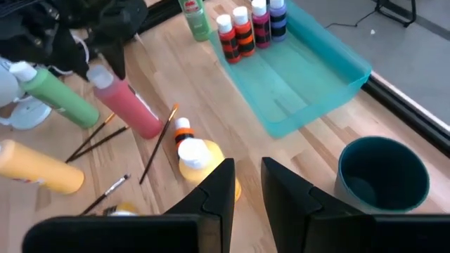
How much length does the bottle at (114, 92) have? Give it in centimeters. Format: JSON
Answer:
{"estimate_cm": 16.0}
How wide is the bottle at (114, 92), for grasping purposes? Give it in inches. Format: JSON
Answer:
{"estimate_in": 1.8}
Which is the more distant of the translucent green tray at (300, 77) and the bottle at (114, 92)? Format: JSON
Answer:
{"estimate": "translucent green tray"}
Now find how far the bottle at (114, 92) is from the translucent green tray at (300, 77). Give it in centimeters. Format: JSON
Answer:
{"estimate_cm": 32.8}
